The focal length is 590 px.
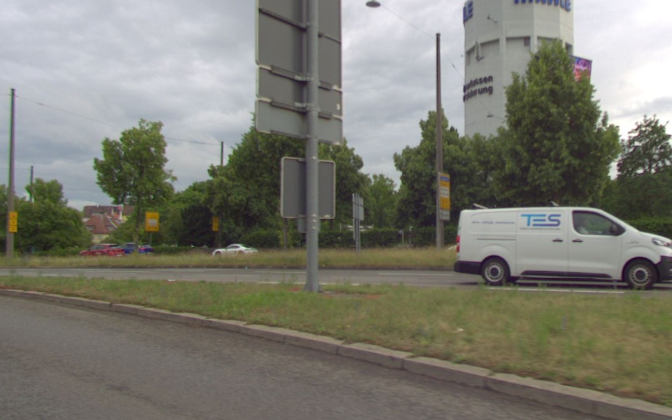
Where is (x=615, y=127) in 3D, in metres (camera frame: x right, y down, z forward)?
(12.36, -3.54, 25.01)

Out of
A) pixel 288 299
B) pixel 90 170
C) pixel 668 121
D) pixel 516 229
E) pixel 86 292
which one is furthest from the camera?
pixel 668 121

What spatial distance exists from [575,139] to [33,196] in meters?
67.3

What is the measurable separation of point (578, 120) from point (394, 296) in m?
19.8

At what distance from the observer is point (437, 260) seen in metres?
26.2

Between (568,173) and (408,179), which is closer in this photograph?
(568,173)

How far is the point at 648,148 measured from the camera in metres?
45.6

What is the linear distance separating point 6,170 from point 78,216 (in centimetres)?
3360

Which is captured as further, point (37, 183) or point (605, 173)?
point (37, 183)

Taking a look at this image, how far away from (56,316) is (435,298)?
6445mm

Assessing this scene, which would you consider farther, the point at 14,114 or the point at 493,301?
the point at 14,114

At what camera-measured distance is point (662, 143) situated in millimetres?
45336

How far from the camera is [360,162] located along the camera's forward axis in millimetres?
56886

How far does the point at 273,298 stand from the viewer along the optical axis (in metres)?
9.55

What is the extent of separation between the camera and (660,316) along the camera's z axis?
6.61m

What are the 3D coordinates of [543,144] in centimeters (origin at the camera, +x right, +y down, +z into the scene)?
(917, -282, 2534)

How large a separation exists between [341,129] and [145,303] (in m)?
4.56

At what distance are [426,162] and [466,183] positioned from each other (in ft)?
13.2

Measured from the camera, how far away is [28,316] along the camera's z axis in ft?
35.7

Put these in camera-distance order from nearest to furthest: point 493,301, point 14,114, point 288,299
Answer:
1. point 493,301
2. point 288,299
3. point 14,114

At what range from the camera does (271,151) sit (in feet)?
103

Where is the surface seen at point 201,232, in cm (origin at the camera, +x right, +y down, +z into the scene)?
(-1345, 223, 6236)

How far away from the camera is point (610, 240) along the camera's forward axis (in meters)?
12.6
